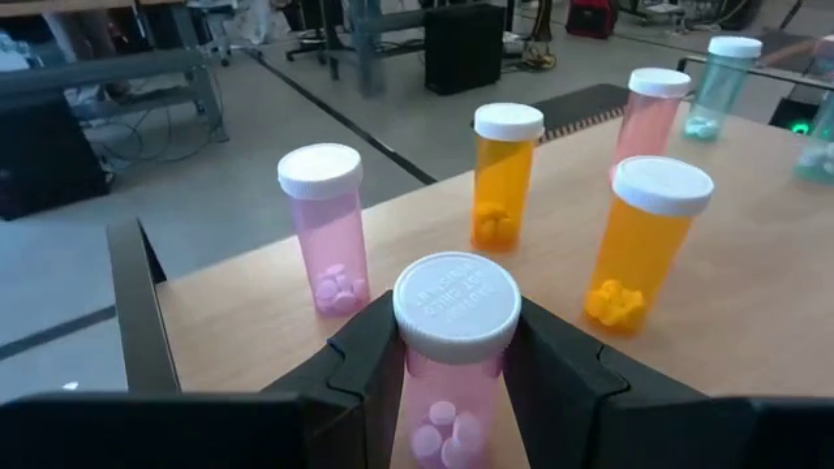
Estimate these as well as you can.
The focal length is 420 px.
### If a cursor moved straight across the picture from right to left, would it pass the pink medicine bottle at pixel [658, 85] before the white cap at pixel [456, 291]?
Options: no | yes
yes

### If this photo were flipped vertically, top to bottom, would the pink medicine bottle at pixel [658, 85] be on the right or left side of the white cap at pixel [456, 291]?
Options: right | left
right

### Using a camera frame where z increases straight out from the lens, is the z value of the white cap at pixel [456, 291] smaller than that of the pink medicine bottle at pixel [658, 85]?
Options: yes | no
yes

